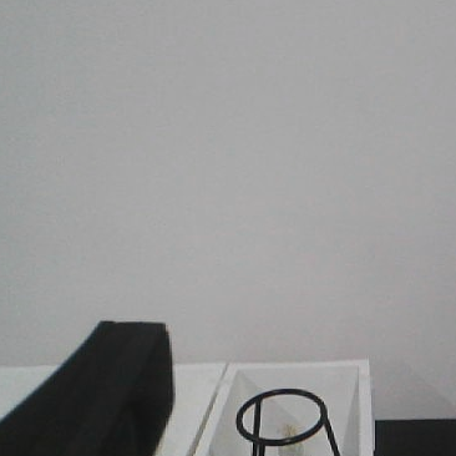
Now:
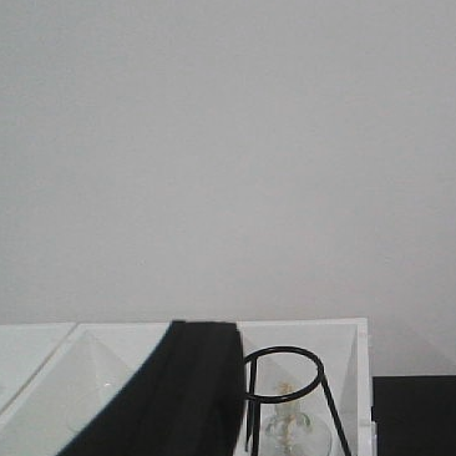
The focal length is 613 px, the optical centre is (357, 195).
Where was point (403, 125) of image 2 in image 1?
[402, 169]
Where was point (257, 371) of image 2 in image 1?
[261, 414]
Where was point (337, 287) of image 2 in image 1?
[339, 328]
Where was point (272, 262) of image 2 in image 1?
[275, 304]
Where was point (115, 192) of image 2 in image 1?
[122, 237]
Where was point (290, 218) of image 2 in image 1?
[293, 261]
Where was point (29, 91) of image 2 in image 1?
[41, 140]
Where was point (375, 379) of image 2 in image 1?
[378, 422]
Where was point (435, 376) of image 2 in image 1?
[437, 418]
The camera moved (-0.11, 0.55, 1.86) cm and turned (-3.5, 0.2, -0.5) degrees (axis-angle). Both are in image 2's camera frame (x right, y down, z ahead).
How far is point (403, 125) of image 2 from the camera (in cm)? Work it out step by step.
Match in image 1: (402, 169)
Lens distortion: small
Corrected for the turn = (402, 169) rotated by (3.5, -0.2, 0.5) degrees = (400, 132)
Shift in y = 132 − 125 = 7 px, too small to triangulate
Depth ≈ 65.8 cm
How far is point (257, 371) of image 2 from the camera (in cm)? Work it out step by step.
Match in image 1: (261, 414)
Lens distortion: small
Corrected for the turn = (261, 414) rotated by (3.5, -0.2, 0.5) degrees = (259, 372)
Shift in x = 259 − 257 = 2 px, too small to triangulate
Depth ≈ 58.4 cm
